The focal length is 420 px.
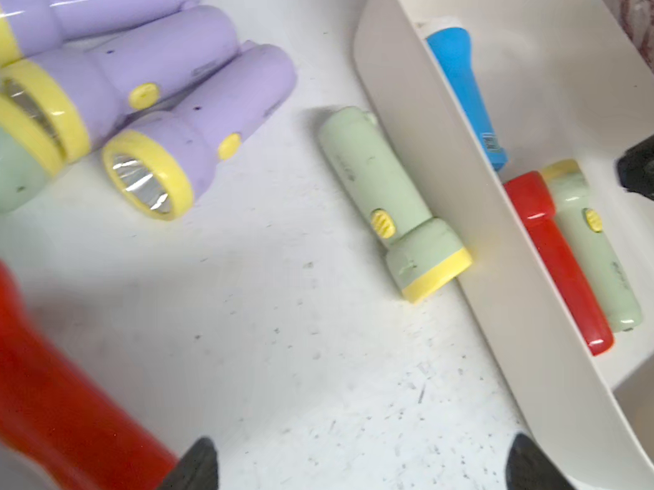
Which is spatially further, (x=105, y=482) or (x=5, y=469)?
(x=5, y=469)

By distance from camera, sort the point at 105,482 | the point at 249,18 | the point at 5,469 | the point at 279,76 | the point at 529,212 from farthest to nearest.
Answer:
the point at 249,18 > the point at 529,212 > the point at 279,76 > the point at 5,469 > the point at 105,482

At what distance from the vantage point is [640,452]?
7.39 inches

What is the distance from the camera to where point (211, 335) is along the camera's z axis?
0.220 m

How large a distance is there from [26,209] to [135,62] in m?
0.084

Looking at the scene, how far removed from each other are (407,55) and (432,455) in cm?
22.3

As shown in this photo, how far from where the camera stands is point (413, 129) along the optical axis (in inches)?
10.79

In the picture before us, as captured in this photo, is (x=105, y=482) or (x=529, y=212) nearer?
(x=105, y=482)

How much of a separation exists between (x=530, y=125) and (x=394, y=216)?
0.221m

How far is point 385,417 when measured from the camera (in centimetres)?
23.5

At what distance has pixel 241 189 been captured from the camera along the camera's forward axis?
0.833ft

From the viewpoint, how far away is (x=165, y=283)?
8.71 inches

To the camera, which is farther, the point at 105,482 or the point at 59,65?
the point at 59,65

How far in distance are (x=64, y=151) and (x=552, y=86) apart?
1.399 ft

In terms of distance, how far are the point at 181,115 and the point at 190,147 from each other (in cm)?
2.1

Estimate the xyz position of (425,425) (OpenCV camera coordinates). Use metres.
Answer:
(0.057, 0.095, 0.241)

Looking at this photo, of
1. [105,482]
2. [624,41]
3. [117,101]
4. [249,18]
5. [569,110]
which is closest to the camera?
[105,482]

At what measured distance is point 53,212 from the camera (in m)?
0.215

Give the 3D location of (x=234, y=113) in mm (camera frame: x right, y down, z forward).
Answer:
(-49, -68, 230)

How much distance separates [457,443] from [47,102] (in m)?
0.261

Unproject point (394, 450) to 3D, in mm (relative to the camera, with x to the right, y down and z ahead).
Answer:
(37, 102, 231)

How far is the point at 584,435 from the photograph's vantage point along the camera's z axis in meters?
0.218

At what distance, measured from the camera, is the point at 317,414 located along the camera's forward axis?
0.735 feet
